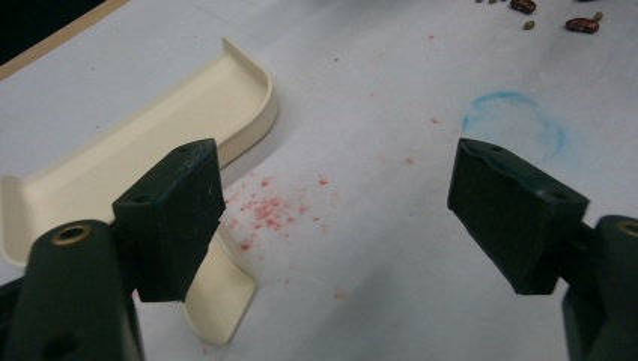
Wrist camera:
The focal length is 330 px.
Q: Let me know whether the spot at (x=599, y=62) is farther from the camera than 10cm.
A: yes
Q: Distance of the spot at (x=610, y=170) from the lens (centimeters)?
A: The camera is 14.0cm from the spot at (x=610, y=170).
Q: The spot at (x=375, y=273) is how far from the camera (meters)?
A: It's roughly 0.140m from the lens.
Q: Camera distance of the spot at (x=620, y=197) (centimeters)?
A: Around 13.4cm.
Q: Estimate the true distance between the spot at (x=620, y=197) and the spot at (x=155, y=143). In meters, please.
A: roughly 0.249m
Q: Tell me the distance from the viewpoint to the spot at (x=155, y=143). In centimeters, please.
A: I'd say 21.6cm.
